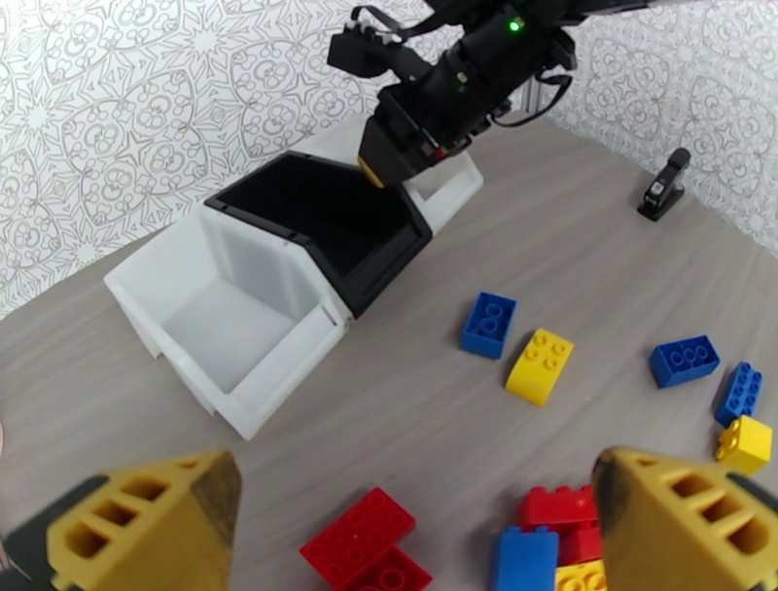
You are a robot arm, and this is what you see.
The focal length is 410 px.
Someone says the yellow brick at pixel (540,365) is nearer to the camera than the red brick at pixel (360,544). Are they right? no
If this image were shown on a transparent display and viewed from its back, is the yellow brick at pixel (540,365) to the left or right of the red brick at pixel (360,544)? left
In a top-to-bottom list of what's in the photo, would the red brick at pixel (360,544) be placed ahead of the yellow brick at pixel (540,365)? no
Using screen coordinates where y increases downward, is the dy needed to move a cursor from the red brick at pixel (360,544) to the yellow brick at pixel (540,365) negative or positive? negative
